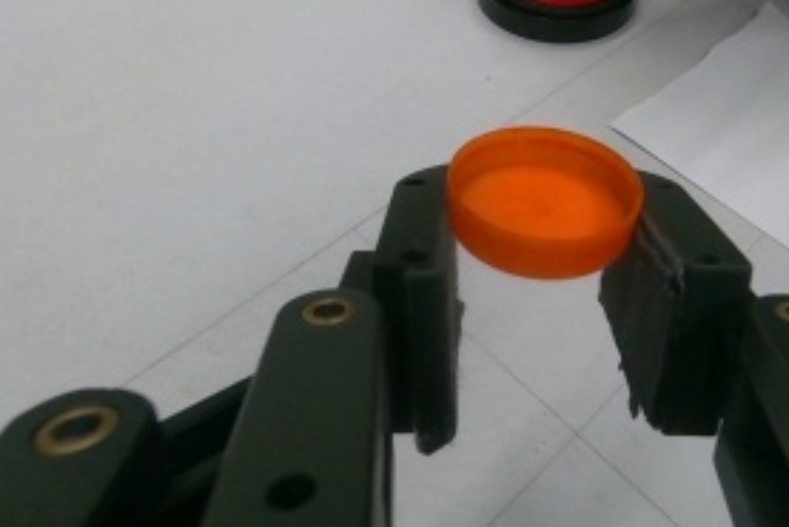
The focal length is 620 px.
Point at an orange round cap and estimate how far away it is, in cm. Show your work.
Position in the image: (545, 195)
Endpoints: (448, 202), (642, 202)
Size in pixels = 642 − 448 = 194 px
True size ≈ 3.2 cm
Distance from the camera = focal length × true size / size in pixels = 620 × 3.2 / 194 = 10.2 cm
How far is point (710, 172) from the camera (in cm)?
21.2
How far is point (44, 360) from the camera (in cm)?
16.6
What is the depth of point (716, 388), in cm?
8.8
